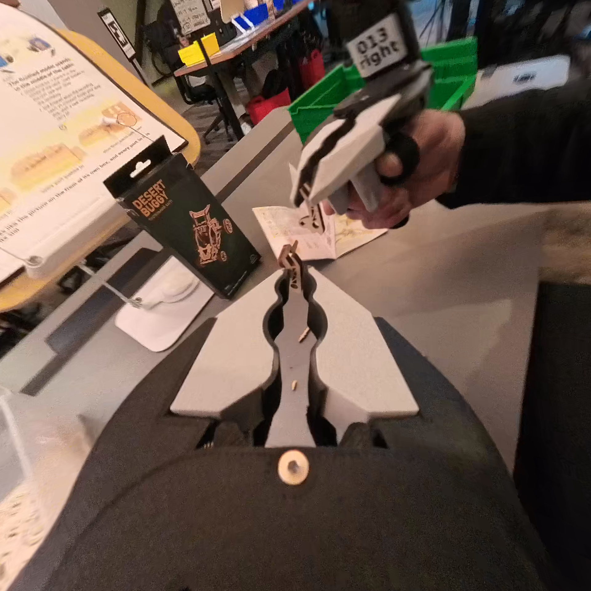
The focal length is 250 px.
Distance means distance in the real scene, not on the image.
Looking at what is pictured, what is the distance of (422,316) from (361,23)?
0.26m

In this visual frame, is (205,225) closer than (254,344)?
No

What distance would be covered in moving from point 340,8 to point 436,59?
1.483ft

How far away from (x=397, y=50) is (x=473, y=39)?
41.6 centimetres

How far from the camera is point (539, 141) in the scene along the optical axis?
0.23 metres

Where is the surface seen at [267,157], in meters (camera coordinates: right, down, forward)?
(-0.073, -0.363, 0.654)

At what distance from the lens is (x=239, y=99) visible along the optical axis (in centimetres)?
231.3

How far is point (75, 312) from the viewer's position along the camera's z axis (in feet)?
1.64

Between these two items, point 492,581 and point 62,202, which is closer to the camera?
point 492,581

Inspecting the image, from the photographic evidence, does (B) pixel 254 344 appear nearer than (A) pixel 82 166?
Yes

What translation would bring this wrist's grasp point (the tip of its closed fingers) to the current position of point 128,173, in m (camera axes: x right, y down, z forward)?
(-0.188, -0.122, 0.128)

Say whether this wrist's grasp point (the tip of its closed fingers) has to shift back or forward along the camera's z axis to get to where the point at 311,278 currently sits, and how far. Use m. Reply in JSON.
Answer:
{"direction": "back", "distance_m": 0.030}

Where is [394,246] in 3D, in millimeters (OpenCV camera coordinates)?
(140, -69, 351)

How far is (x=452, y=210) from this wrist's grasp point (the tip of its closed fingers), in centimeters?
32.3

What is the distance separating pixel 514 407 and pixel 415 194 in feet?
0.69

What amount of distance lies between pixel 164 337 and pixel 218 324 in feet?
1.11

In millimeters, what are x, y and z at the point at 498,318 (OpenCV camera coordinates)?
(209, 24, 255)

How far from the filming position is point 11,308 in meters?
0.25

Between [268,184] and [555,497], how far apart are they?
61.1 cm

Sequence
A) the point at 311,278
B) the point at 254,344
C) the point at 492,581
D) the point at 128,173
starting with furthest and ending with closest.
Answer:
the point at 128,173 → the point at 311,278 → the point at 254,344 → the point at 492,581

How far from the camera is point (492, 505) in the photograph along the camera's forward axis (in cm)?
4.7

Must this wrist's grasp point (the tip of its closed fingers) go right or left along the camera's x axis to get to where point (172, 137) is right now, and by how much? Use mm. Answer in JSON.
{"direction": "left", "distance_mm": 169}

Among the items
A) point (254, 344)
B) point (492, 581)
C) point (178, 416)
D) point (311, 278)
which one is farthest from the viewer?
point (311, 278)

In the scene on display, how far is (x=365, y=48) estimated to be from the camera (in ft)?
0.65

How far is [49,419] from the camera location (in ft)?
0.94

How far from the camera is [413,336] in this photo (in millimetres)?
270

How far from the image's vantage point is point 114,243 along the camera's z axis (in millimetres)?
1895
